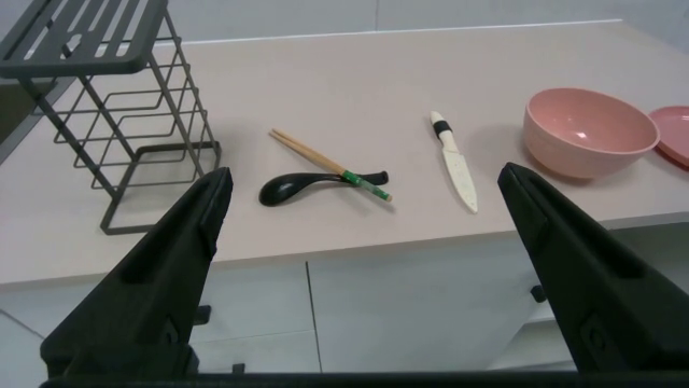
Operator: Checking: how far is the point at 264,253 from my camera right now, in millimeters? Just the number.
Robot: 382
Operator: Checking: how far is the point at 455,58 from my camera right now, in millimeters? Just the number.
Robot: 733
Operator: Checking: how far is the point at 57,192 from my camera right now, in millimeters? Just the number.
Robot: 453
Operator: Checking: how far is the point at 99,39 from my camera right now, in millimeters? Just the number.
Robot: 301
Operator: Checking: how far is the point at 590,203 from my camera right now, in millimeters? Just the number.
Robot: 435
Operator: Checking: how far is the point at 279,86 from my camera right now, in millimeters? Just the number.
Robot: 645
